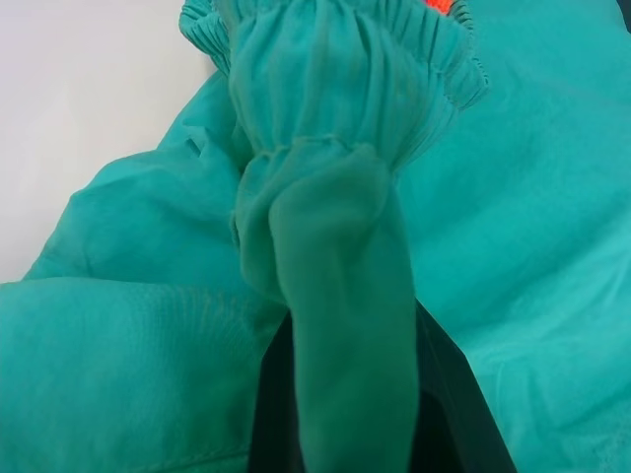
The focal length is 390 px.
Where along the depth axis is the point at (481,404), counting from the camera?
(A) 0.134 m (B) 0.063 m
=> B
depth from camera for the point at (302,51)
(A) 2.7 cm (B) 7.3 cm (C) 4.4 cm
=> B
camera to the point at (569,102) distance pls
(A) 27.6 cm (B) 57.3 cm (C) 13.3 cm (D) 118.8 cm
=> C
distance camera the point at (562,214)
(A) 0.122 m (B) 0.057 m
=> A
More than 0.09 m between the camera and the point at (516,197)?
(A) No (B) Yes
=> B
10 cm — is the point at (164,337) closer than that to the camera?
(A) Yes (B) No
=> A
